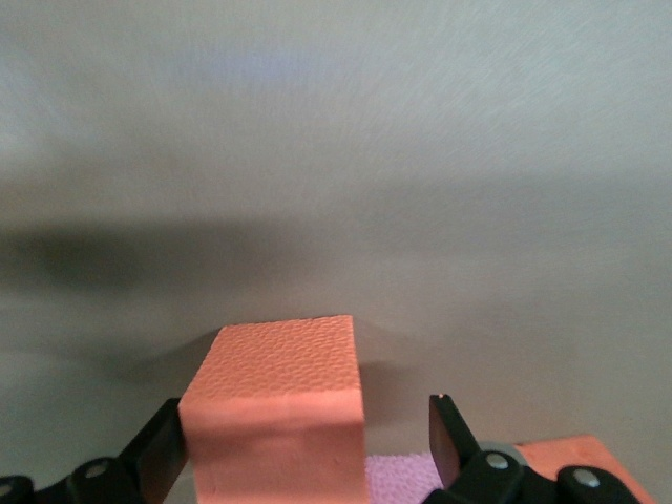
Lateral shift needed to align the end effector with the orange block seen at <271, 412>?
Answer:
Looks like 1.1cm left.
